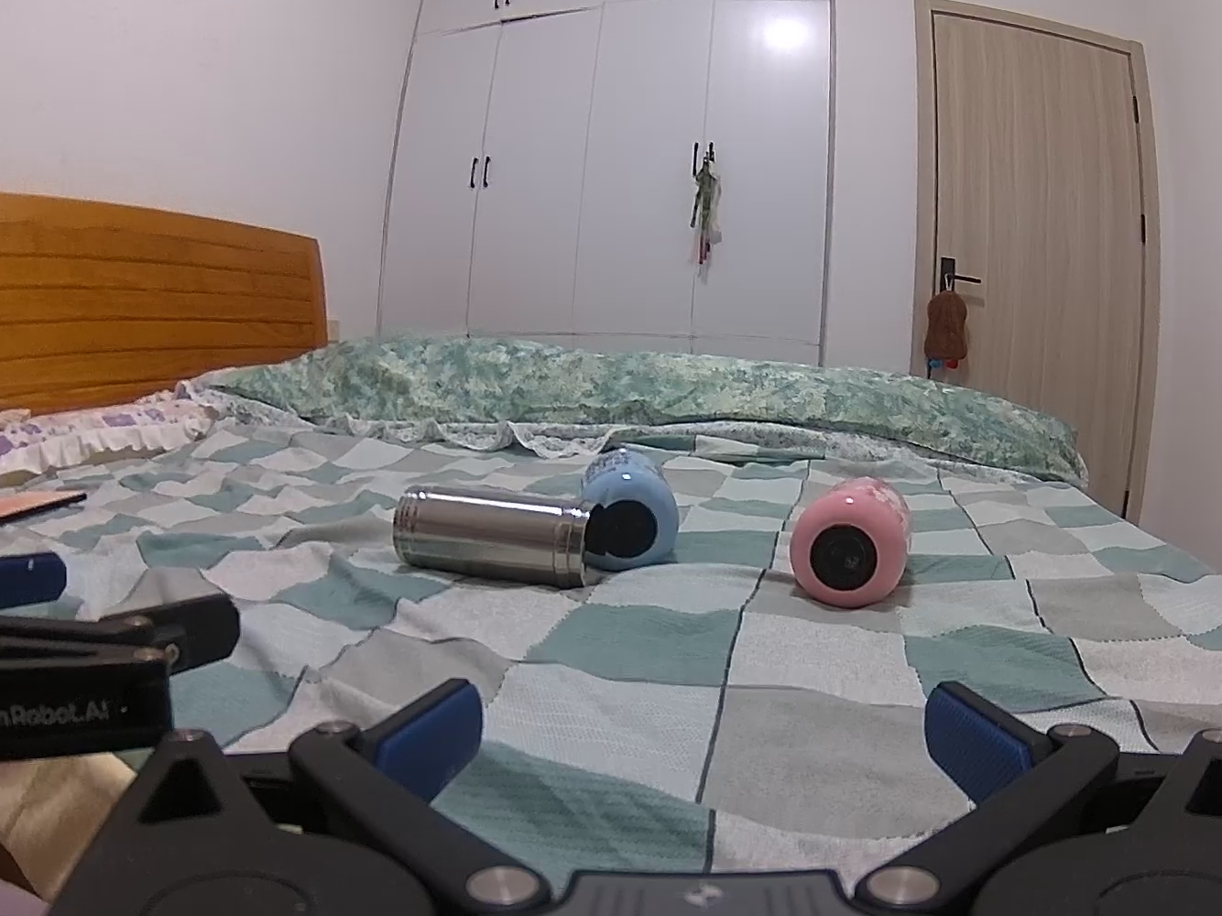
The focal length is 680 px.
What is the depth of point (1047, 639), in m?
0.364
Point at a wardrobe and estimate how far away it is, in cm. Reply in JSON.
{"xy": [584, 59], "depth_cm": 208.7}
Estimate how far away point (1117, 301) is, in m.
2.008
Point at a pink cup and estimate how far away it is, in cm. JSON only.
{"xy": [849, 539], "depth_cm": 44.8}
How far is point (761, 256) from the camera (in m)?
2.165
